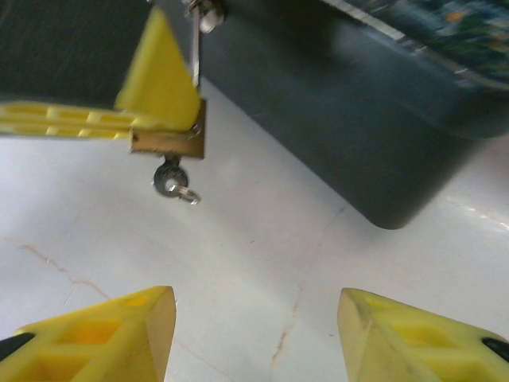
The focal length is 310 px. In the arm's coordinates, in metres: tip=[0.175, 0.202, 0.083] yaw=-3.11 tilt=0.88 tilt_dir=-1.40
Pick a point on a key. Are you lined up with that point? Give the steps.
Key: at (169, 180)
Where the gripper would land if it went straight down: (278, 312)
Offset right in the image ~ -0.037 m
Offset up in the image ~ 0.047 m
Image right, in the arm's axes = (cos(yaw), sin(yaw)) = (cos(-3.11), sin(-3.11)) = (-1.000, -0.032)
Image up, in the arm's axes = (-sin(yaw), cos(yaw)) = (0.032, -1.000)
Move = offset right * image right + offset up * image up = -0.037 * (-1.000, -0.032) + 0.047 * (0.032, -1.000) = (0.039, -0.046) m
New position = tip + move = (0.175, 0.202) + (0.039, -0.046) = (0.214, 0.156) m
Length of the move = sqrt(0.039**2 + (-0.046)**2) = 0.060 m
Lined up (within 0.02 m)? 0.060 >= 0.02, so no
